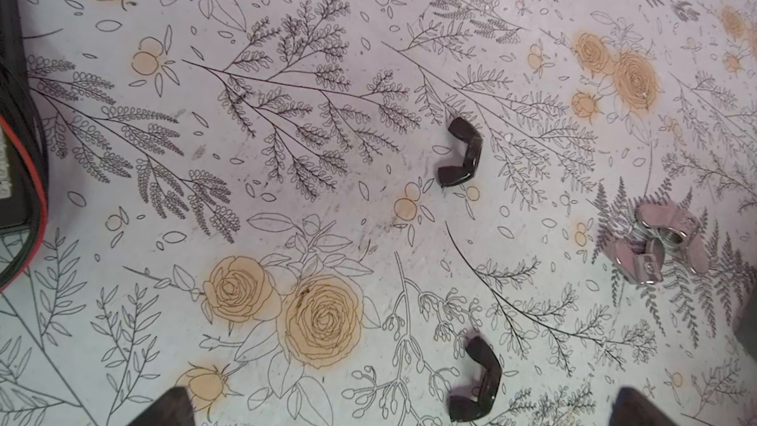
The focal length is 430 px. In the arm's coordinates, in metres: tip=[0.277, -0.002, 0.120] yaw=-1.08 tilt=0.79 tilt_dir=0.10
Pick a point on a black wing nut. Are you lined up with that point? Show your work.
Black wing nut: at (488, 385)
Going straight down, the gripper lands at: (311, 346)
Error right in the image: about 0.087 m
Error up in the image: about -0.020 m
Image right, in the arm's axes = (cos(yaw), sin(yaw)) = (cos(-1.08), sin(-1.08)) = (0.471, -0.882)
Image up, in the arm's axes = (-sin(yaw), cos(yaw)) = (0.882, 0.471)
Move = error right * image right + error up * image up = 0.087 * (0.471, -0.882) + (-0.020) * (0.882, 0.471) = (0.023, -0.086) m
Target = tip + move = (0.277, -0.002) + (0.023, -0.086) = (0.300, -0.088) m
Distance to move = sqrt(0.023^2 + (-0.086)^2) = 0.089 m
Lined up (within 0.02 m)? 0.089 >= 0.02, so no
